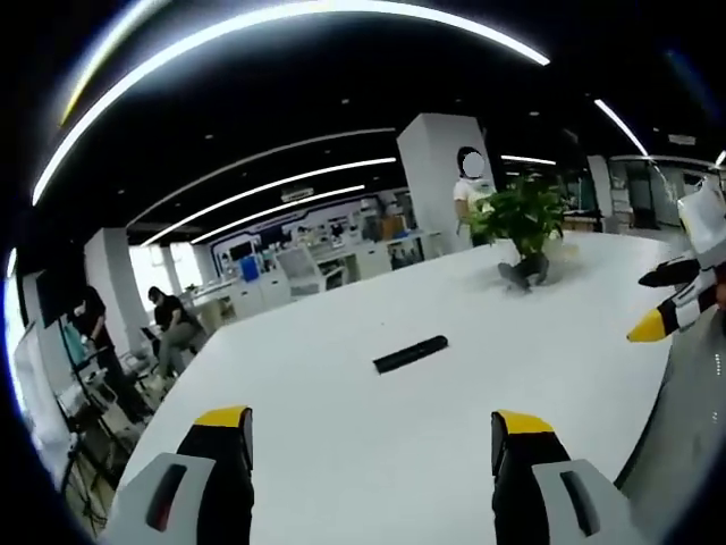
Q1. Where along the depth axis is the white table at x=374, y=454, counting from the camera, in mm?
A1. 253 mm.

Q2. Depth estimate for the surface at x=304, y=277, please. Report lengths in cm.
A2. 215.2 cm.

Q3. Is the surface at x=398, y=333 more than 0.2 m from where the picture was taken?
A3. Yes.

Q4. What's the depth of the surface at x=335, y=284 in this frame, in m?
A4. 2.307 m.

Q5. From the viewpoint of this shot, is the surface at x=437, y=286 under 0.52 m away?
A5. No.

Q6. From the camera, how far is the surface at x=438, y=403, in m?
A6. 0.315 m.

